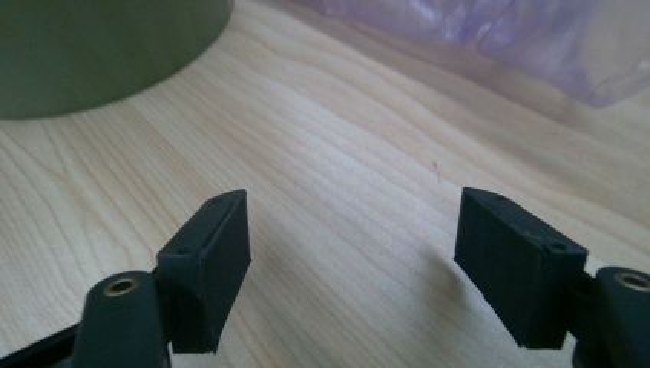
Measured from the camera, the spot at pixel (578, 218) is 12 centimeters away.
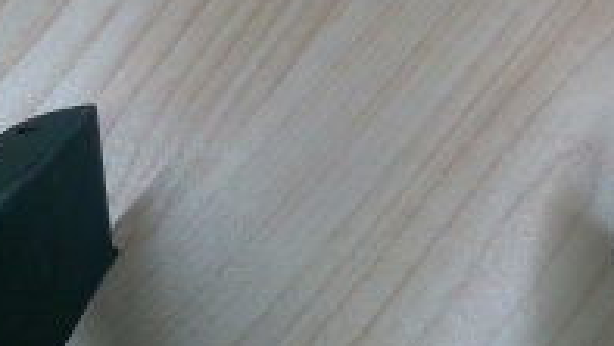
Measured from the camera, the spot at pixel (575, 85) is 11 centimeters away.
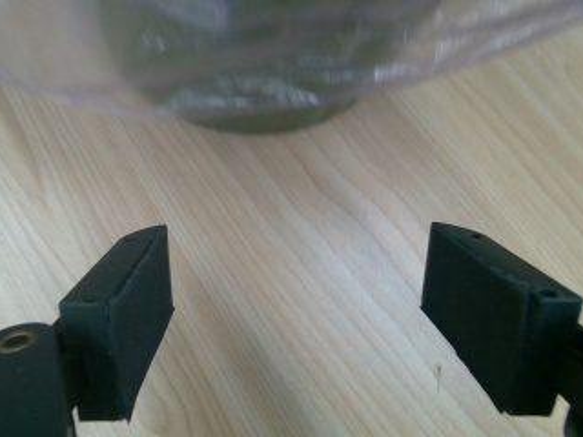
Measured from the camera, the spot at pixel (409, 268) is 19 centimeters away.
